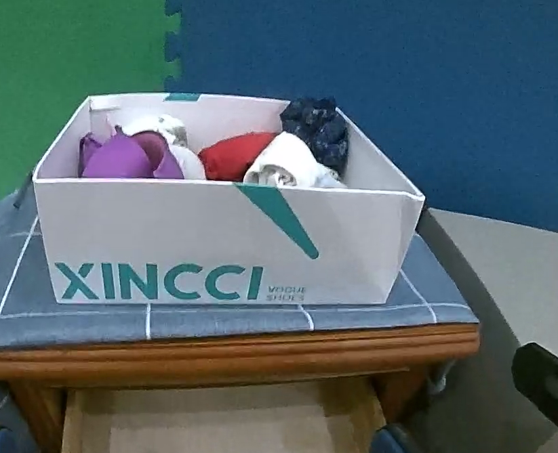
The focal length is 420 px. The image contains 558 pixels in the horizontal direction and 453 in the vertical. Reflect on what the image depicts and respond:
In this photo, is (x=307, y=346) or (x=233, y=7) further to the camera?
(x=233, y=7)

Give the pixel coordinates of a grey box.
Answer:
[556, 321]

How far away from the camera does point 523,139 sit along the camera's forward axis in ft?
2.472

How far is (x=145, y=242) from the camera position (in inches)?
11.47

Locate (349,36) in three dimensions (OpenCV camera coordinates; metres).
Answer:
(0.123, -0.305, 0.616)

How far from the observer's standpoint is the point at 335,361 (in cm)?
33.2

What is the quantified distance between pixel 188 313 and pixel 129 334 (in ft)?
0.171

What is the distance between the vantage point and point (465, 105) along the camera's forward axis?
705 mm

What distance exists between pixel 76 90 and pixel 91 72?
0.039m

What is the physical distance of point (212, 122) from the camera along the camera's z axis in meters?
0.482

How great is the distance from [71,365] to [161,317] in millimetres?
80

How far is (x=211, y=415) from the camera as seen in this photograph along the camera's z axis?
1.586 ft

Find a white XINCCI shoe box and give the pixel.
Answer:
(224, 246)

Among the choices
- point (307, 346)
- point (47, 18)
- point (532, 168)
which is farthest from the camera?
point (532, 168)

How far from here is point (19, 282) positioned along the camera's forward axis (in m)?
0.316

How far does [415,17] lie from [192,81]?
0.380 m

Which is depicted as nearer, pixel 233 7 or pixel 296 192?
pixel 296 192

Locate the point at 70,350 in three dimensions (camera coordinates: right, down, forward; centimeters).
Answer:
(-15.4, 9.0, 27.3)

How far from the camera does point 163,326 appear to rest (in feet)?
0.976
